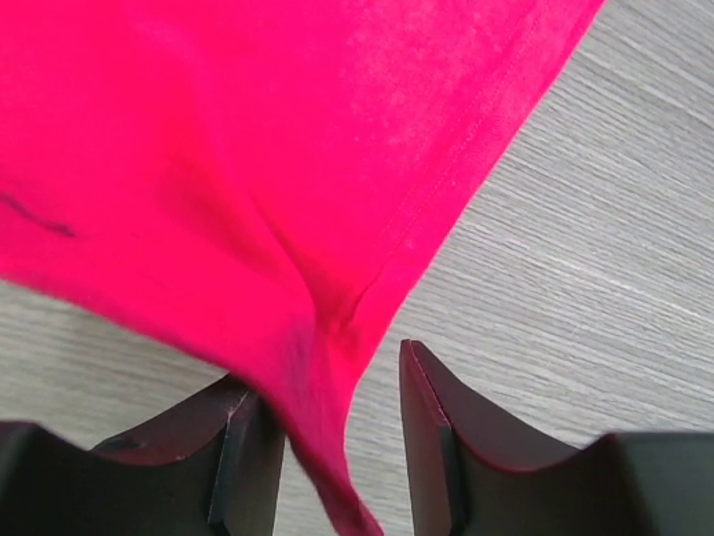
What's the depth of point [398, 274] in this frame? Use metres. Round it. 0.20
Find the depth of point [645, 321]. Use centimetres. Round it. 24
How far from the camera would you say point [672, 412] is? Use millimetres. 245
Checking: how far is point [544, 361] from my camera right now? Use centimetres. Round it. 22
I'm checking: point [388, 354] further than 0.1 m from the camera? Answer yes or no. yes
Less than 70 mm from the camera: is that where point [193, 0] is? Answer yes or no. no
